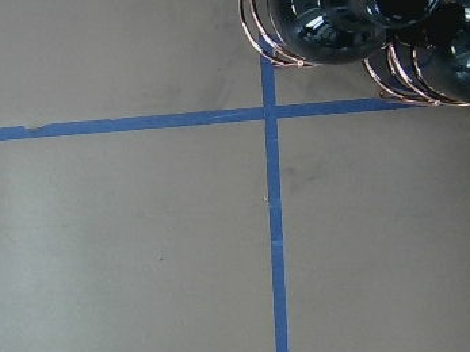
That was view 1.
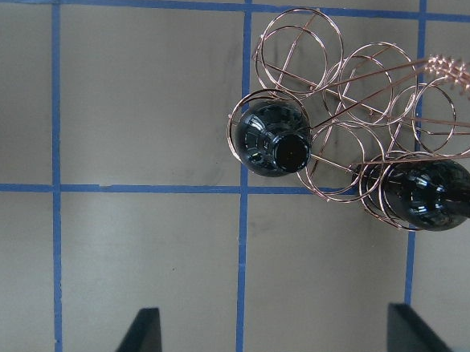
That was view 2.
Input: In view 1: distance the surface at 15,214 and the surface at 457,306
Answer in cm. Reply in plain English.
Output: approx 36.1 centimeters
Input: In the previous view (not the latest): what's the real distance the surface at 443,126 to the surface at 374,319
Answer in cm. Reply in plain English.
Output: ~16.4 centimeters
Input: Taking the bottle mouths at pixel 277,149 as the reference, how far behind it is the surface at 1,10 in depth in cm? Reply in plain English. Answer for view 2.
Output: Just about 22.3 centimeters.
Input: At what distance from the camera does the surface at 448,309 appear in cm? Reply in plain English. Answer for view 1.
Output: It's 52.3 centimeters away.
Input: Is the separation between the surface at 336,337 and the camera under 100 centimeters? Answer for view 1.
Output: Yes
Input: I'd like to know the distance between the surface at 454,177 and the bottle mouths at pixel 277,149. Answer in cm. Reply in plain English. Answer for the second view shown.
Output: I'd say 19.0 centimeters.
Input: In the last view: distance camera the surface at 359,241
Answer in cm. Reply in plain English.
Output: About 51.1 centimeters.
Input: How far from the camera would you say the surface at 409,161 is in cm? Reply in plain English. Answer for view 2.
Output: About 37.2 centimeters.
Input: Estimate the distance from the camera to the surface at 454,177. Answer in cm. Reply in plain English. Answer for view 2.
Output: Close to 32.7 centimeters.
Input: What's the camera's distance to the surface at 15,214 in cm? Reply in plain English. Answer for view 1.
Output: 48.0 centimeters or so.
